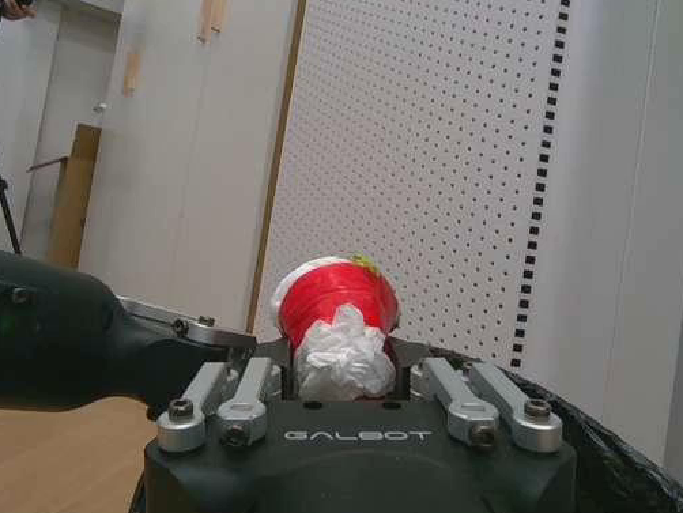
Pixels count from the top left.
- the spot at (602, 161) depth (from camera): 504 millimeters
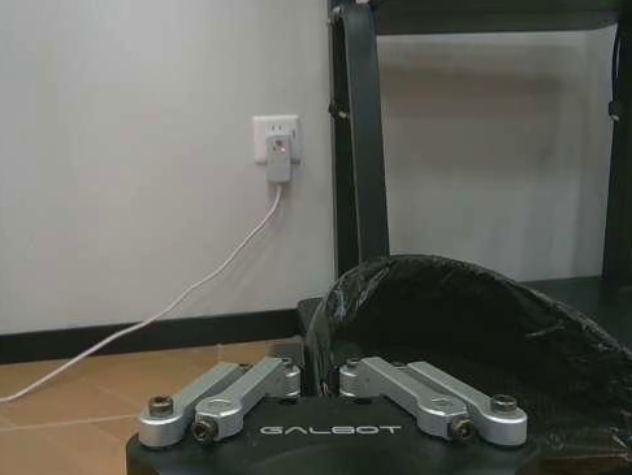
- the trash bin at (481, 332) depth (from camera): 286 millimeters
